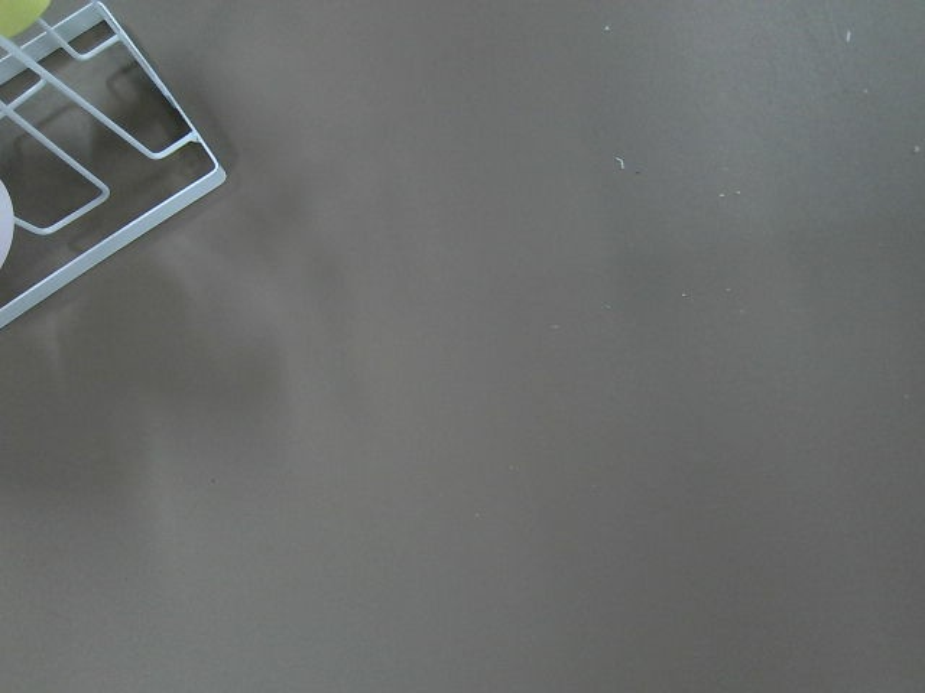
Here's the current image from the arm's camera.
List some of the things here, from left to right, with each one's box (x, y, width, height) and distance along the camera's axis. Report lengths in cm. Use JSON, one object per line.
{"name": "white wire dish rack", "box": [0, 1, 225, 327], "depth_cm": 38.8}
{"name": "white plate", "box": [0, 182, 14, 84], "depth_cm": 32.2}

